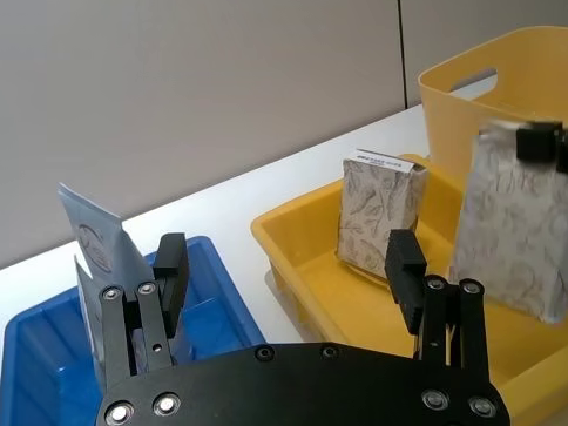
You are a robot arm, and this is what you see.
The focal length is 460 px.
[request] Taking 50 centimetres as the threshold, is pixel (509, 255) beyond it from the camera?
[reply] no
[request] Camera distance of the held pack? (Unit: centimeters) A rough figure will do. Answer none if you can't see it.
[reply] about 26 centimetres
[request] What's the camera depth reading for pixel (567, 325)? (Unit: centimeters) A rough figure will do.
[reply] about 34 centimetres
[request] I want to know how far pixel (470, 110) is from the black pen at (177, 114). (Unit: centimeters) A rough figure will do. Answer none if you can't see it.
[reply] none
